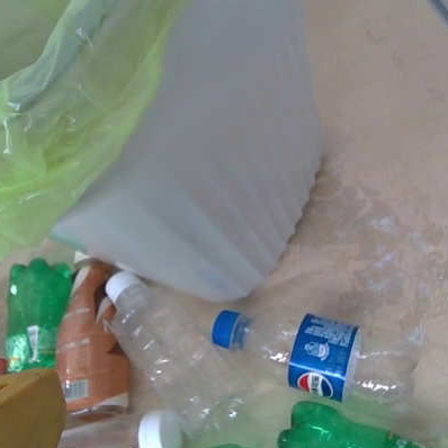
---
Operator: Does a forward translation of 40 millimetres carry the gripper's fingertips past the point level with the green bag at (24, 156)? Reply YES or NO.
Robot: NO.
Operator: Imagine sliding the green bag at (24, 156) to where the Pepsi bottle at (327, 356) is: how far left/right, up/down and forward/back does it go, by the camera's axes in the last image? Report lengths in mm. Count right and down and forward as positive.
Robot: 106, 110, 191
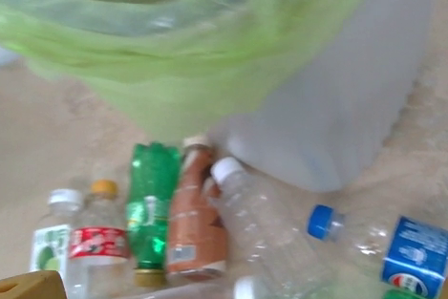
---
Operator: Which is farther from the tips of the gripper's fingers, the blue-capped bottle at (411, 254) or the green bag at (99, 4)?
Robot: blue-capped bottle
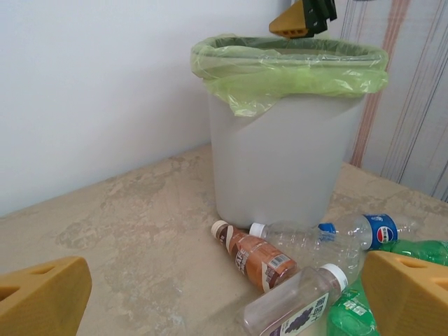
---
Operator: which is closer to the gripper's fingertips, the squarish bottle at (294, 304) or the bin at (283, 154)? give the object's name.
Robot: squarish bottle
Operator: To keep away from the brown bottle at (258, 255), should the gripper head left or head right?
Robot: left
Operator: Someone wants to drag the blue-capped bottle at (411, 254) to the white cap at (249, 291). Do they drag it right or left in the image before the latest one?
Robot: left
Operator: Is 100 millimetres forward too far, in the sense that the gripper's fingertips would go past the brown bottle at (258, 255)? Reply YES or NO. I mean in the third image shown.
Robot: NO.
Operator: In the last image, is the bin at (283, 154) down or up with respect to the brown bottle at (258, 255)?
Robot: up
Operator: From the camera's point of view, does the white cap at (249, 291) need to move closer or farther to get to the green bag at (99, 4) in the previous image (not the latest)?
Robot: closer
